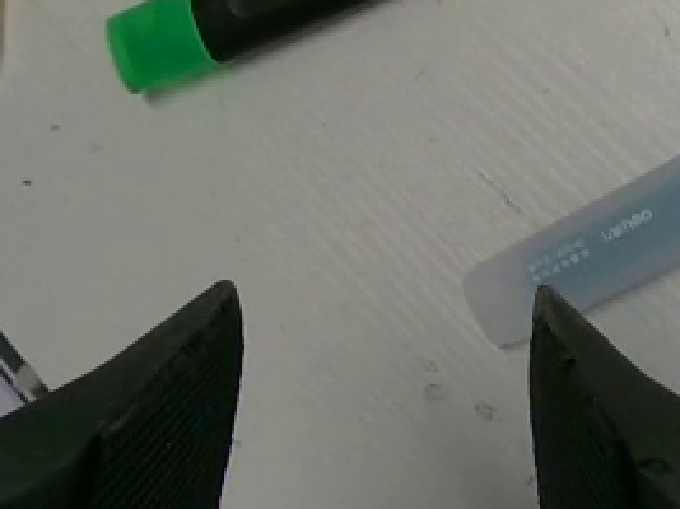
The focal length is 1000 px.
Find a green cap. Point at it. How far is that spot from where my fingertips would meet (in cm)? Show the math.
Where the fingertips would meet: pixel (383, 306), depth ≈ 14.9 cm
Green cap: pixel (156, 41), depth ≈ 30.0 cm
Forward = object depth - fingertip depth = 30.0 - 14.9 = 15.1 cm
Right of the fingertips ≈ -7.5 cm
Down from the fingertips ≈ -6.3 cm
Total distance = sqrt(forward^2 + right^2 + down^2) = sqrt(15.1^2 + (-7.5)^2 + (-6.3)^2) = 18.0 cm
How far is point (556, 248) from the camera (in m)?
0.262
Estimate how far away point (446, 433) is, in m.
0.285
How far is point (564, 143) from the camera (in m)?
0.273
